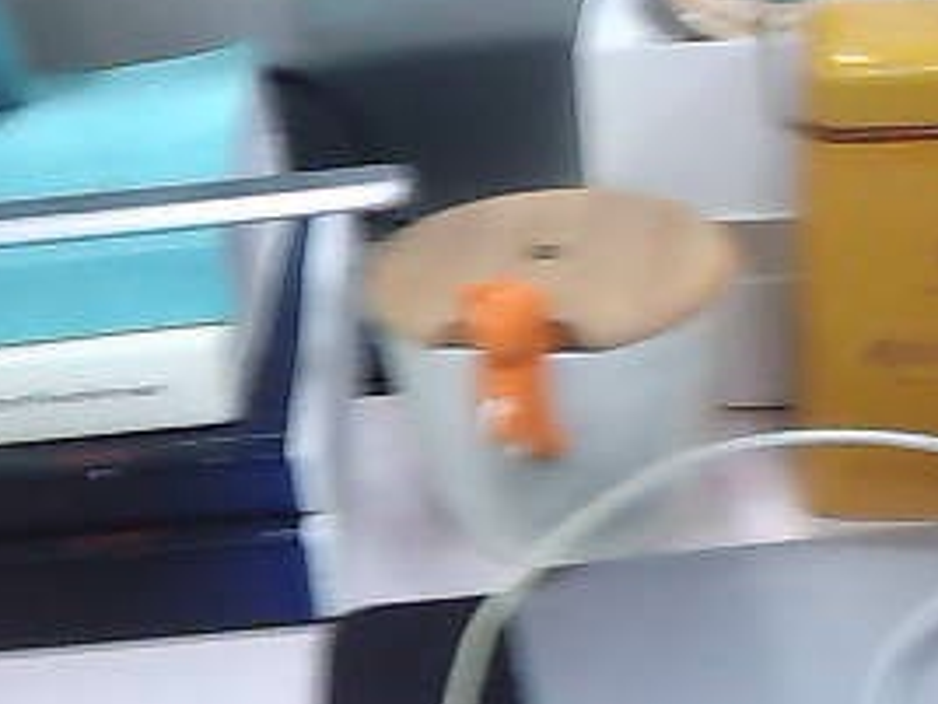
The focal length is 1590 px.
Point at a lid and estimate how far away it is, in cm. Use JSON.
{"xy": [624, 267], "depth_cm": 43.8}
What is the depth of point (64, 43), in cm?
63.4
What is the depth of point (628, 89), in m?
0.473
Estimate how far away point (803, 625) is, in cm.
38.7
